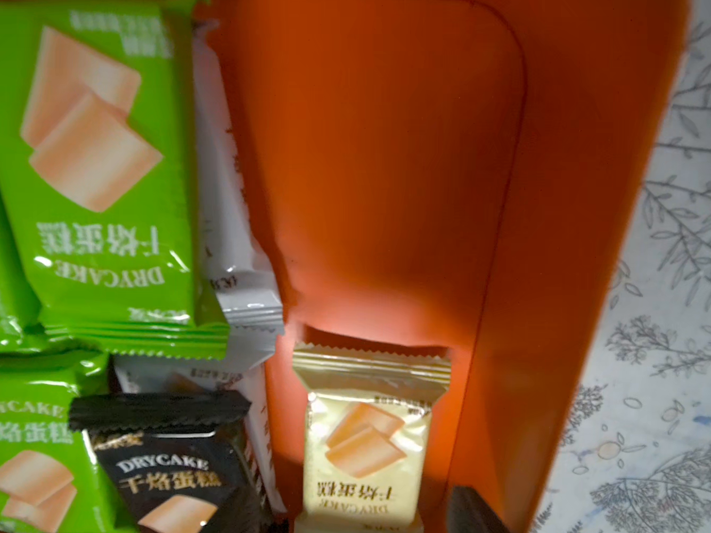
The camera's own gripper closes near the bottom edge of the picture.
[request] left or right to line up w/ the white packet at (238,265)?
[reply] left
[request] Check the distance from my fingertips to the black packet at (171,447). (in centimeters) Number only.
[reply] 5.6
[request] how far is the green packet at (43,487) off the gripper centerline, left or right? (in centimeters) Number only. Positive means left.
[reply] +10.3
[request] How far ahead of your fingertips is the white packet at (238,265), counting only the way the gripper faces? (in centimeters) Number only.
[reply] 3.8
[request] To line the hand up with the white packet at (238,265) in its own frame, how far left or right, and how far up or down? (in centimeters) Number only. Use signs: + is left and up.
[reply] +3.5, +4.9
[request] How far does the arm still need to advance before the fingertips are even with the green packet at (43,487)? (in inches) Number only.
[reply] 0.7
